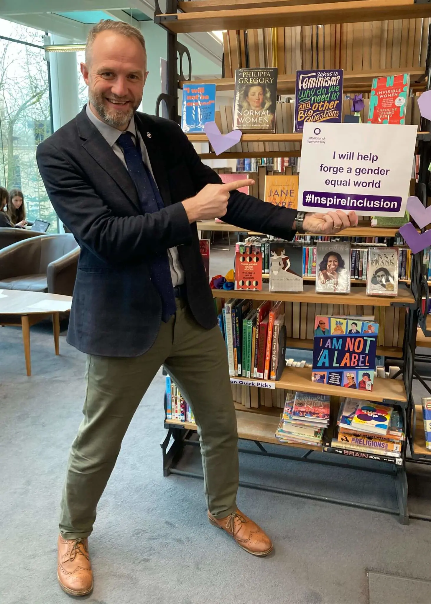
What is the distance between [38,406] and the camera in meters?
3.18

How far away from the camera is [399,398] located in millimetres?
2047

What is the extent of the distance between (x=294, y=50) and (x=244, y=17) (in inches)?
12.5

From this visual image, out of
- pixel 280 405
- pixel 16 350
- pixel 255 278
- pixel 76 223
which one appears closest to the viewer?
pixel 76 223

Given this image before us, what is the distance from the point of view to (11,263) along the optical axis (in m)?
4.99

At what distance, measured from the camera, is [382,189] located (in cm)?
161

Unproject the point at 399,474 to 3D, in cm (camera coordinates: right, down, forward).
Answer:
(84, 79, 225)

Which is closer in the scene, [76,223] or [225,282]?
[76,223]

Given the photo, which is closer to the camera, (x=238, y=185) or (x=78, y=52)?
(x=238, y=185)

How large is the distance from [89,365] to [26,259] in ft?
12.7

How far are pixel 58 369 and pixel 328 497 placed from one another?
237cm

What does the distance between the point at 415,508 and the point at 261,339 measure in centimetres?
102

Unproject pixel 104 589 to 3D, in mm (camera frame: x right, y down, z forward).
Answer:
(-396, 1027, 1746)

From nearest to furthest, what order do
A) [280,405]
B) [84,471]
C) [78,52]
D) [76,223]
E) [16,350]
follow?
[76,223] < [84,471] < [280,405] < [16,350] < [78,52]

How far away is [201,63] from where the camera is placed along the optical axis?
9445 mm

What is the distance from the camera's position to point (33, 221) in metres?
7.37

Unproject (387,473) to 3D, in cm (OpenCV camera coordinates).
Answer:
(83, 83, 237)

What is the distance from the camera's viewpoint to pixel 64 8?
20.4 ft

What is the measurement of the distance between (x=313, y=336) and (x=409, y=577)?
3.77 ft

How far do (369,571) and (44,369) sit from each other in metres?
2.79

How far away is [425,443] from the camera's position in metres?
2.10

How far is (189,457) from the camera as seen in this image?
2557mm

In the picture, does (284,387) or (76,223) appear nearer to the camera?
(76,223)
